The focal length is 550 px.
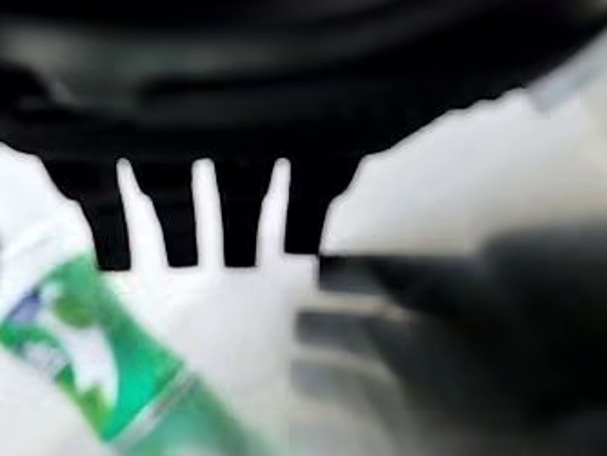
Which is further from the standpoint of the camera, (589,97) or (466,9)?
(589,97)

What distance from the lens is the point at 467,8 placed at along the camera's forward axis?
0.176ft

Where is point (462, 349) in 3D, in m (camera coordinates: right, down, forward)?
(0.033, 0.026, 0.121)

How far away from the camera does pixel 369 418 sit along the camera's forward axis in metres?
0.120

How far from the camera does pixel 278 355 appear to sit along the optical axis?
132 mm

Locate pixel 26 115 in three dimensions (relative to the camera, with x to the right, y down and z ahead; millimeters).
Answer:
(-31, -13, 60)

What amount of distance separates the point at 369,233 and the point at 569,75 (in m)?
0.057

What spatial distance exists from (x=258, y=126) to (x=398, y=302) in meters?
0.075

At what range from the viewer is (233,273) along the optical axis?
0.483 feet

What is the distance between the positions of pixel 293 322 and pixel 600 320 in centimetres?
6.4

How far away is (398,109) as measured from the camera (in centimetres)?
6.3

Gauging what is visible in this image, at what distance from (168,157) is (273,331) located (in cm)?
7.5

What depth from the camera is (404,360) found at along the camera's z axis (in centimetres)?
12.2

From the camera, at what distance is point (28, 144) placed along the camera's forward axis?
6.4cm

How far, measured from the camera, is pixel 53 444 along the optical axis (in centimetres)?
14.6

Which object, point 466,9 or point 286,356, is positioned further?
point 286,356

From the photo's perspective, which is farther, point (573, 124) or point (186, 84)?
point (573, 124)

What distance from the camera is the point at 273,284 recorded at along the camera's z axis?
0.142m

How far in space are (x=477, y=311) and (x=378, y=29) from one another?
0.274ft

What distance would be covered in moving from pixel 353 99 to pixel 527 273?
8.6cm

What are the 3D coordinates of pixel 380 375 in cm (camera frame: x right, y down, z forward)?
(1.7, 3.3, 12.2)
